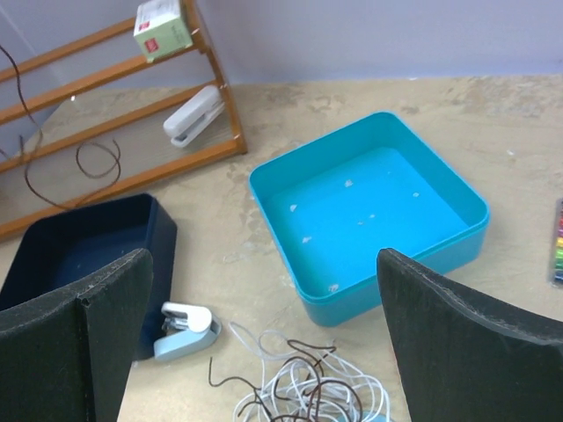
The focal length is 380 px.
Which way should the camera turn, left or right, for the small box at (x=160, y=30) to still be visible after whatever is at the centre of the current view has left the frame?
Left.
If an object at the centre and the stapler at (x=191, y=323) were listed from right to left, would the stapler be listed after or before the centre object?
After.
